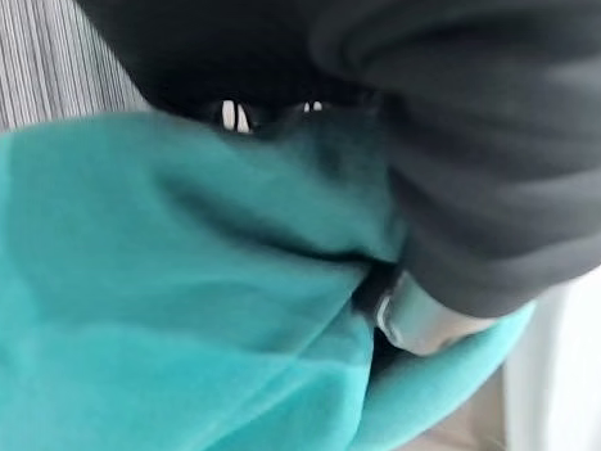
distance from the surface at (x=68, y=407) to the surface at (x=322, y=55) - 112 mm
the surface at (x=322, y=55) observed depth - 67 mm
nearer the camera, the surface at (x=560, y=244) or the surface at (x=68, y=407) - The surface at (x=560, y=244)
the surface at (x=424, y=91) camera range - 58 mm
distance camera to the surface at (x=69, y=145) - 97 mm
